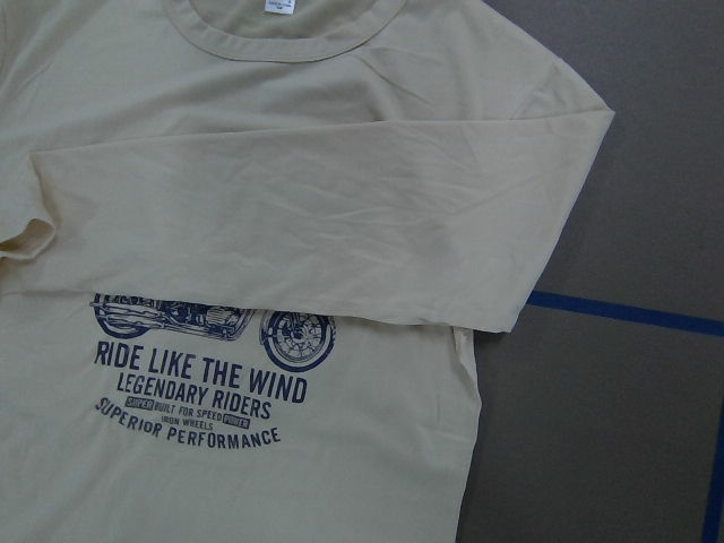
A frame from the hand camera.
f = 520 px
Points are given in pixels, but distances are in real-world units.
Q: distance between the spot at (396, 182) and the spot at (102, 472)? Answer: Close to 0.288 m.
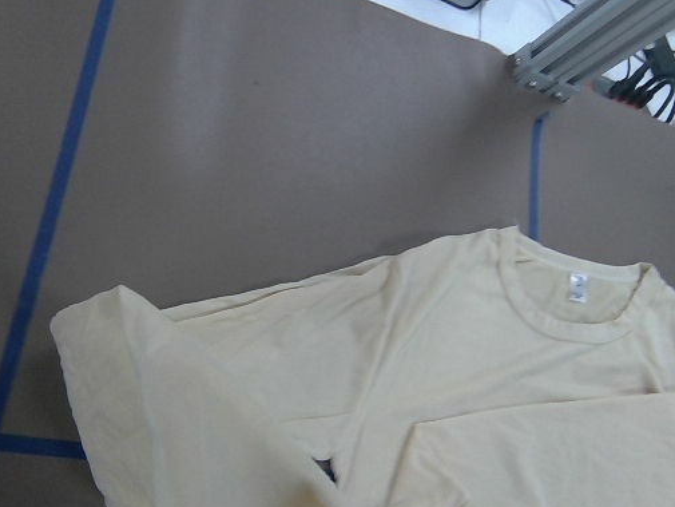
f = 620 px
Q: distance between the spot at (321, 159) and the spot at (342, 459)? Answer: Close to 0.255 m.
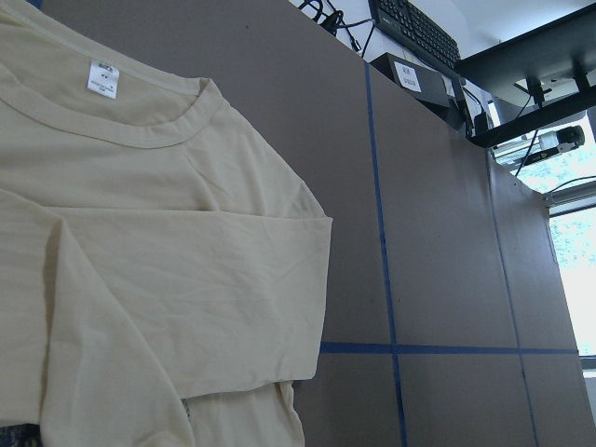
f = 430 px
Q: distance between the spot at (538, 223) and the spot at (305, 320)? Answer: Close to 0.845 m.
